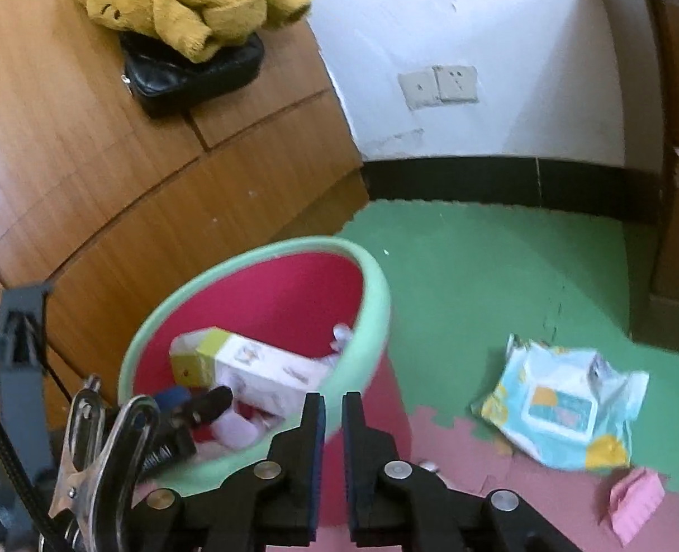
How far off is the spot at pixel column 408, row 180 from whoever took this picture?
87.6 cm

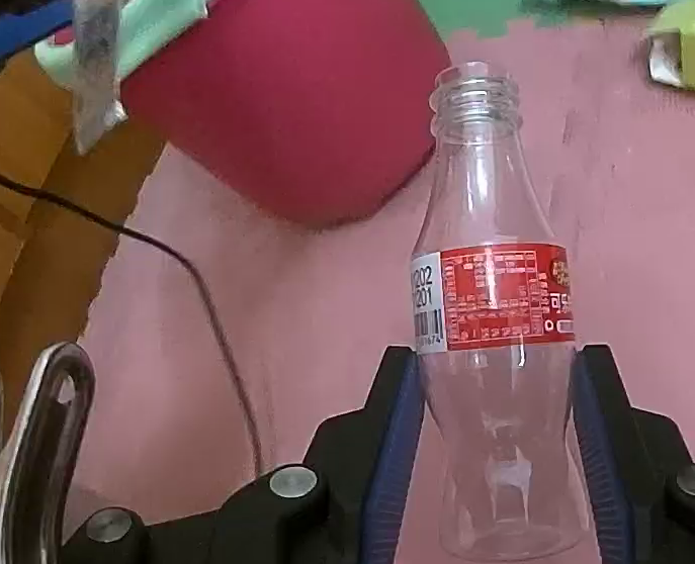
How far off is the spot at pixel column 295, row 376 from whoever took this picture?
45.5 cm

